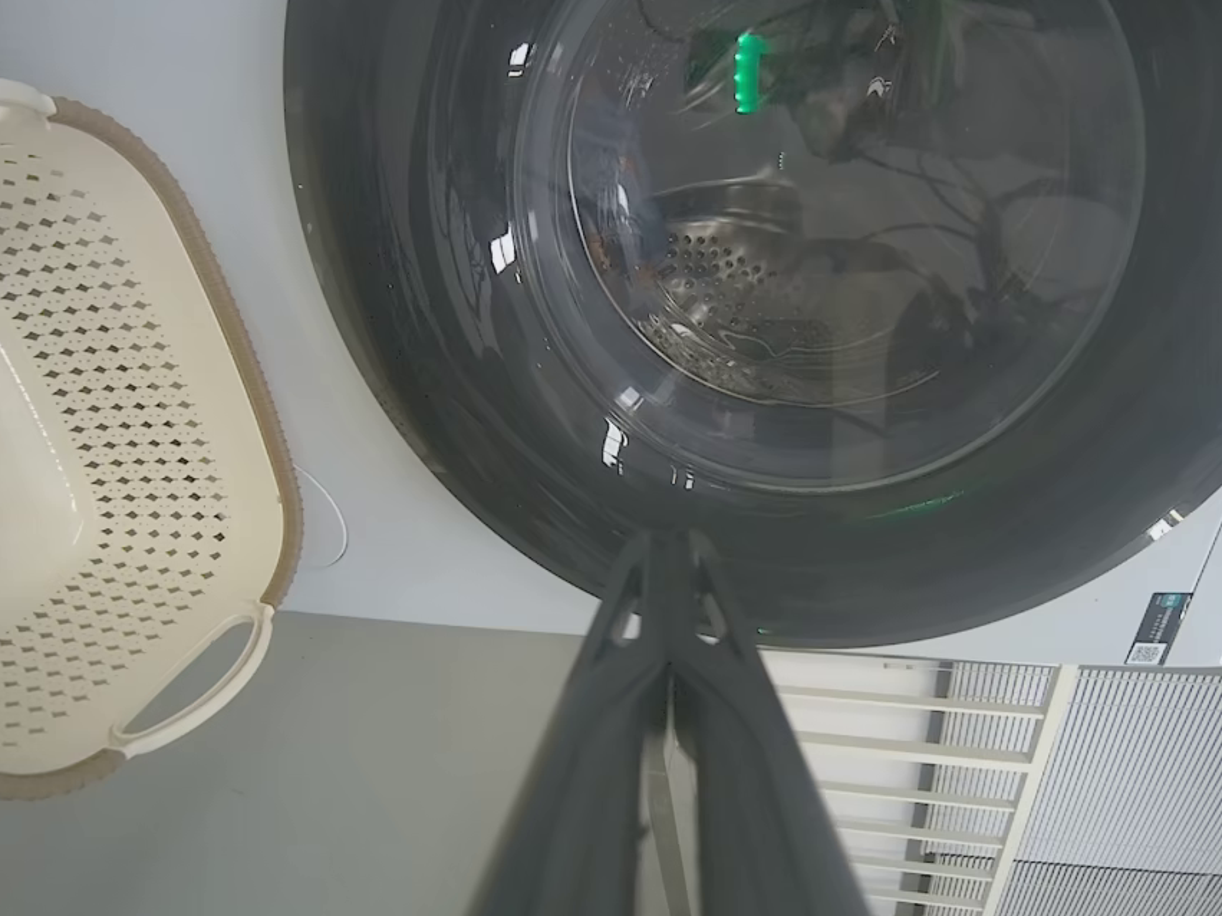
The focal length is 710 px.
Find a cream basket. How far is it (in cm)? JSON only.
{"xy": [33, 494], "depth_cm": 41.9}
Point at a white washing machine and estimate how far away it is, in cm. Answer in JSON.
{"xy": [876, 250], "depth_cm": 35.7}
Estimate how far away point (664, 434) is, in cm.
40.8
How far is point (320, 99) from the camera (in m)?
0.309
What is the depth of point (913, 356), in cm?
37.1
